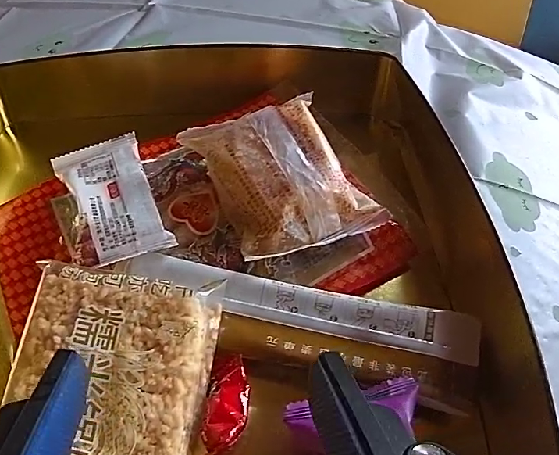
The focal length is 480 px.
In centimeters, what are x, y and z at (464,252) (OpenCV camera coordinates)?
(9.2, 1.2, 22.5)

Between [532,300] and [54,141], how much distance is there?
0.312 meters

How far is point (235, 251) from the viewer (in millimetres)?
227

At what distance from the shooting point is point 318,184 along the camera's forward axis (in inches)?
8.66

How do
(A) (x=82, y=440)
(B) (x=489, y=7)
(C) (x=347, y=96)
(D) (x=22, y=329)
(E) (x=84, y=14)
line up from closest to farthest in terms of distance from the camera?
(A) (x=82, y=440) → (D) (x=22, y=329) → (C) (x=347, y=96) → (E) (x=84, y=14) → (B) (x=489, y=7)

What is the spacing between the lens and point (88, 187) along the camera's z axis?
9.02 inches

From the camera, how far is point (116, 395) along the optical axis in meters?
0.159

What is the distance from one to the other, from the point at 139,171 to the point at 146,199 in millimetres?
23

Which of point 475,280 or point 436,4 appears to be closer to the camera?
point 475,280

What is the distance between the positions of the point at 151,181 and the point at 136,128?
0.068 metres

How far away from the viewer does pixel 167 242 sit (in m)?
0.214

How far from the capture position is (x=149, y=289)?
180 mm

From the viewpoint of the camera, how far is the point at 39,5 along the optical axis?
0.428 meters

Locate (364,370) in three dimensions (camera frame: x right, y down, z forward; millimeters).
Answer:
(36, 57, 187)

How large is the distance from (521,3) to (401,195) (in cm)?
83.8

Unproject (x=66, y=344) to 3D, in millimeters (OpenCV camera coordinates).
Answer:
(-79, 45, 165)

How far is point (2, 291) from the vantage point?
21.1 cm

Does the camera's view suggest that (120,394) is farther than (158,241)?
No

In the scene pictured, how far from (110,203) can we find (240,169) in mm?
65

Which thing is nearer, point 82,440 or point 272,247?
point 82,440

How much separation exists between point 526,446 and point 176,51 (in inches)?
11.04

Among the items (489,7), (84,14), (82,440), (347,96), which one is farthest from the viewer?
(489,7)

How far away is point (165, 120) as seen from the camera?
30.7cm
